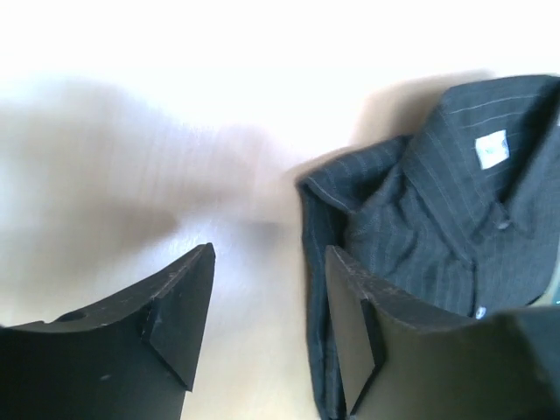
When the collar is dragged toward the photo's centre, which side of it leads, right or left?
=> left
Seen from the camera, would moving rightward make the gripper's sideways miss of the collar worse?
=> no
